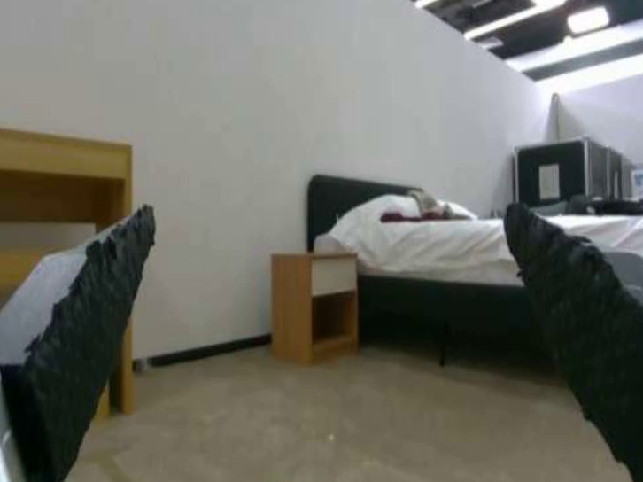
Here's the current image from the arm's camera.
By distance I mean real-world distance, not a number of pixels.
Straight-line distance, point (488, 20) to point (147, 470)?
approximately 7.15 meters
does point (418, 340) exceed 4 meters in distance from the camera
Return a boolean.
false
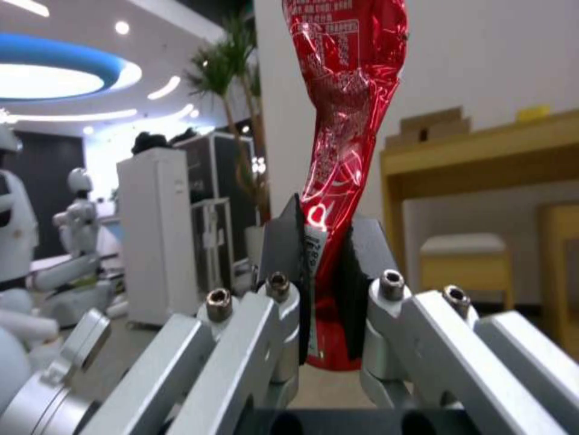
Straight-line distance, point (207, 71) to point (461, 22)?
approximately 2.21 meters
does point (116, 300) exceed 5 meters in distance from the camera
Return a boolean.
false
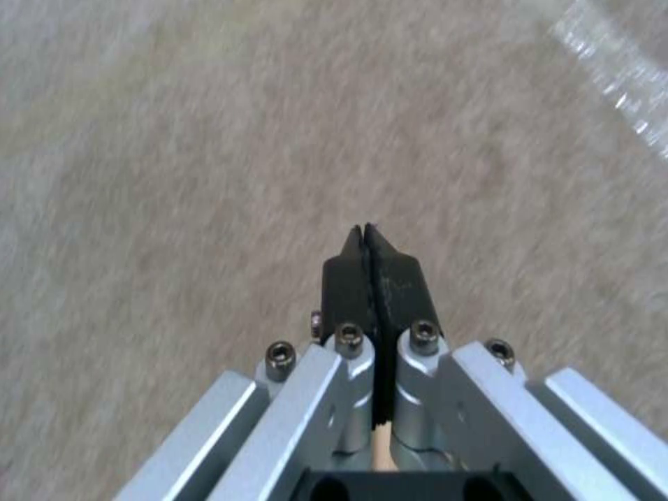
Straight-line distance, point (191, 195) to point (27, 463)?
approximately 0.16 meters
does point (191, 195) exceed 0.2 meters in distance from the camera
Return a boolean.
true
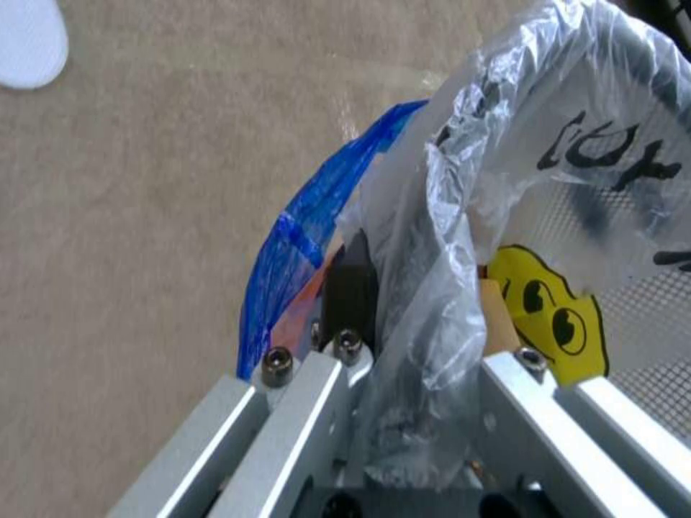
Straight-line distance, point (68, 242) to point (187, 360)?
approximately 0.16 meters
does point (407, 34) exceed 0.6 meters in distance from the camera
Return a boolean.
true
